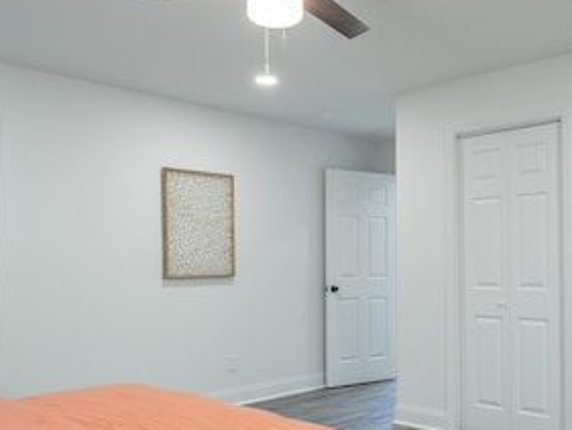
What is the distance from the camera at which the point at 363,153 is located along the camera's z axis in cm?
632

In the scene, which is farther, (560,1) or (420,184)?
(420,184)

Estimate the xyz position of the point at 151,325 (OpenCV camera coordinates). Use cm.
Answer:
(-96, 82, 463)

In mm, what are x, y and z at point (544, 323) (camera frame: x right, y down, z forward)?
(1604, 668, 3663)

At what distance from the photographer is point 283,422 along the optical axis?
1.97 m

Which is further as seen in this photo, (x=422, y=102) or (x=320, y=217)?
(x=320, y=217)

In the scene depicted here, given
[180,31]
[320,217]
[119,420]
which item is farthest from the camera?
[320,217]

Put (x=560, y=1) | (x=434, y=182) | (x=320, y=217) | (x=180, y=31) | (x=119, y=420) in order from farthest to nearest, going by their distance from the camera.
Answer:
(x=320, y=217) → (x=434, y=182) → (x=180, y=31) → (x=560, y=1) → (x=119, y=420)

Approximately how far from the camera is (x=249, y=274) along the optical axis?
5220 mm

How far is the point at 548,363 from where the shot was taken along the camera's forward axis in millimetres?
3620

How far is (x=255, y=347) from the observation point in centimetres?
520

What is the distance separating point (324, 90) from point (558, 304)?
7.22ft

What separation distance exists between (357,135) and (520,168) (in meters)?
2.47

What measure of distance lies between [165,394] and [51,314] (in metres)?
1.99

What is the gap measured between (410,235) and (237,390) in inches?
75.7

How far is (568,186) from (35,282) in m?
3.36

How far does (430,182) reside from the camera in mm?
4301

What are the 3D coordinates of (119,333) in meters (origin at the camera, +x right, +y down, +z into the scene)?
(-1.15, 0.85, 4.48)

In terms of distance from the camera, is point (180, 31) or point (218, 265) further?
point (218, 265)

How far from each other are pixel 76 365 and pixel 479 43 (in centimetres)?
325

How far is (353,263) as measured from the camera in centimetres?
583

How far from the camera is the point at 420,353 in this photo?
427 cm

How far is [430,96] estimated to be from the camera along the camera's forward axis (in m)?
4.37
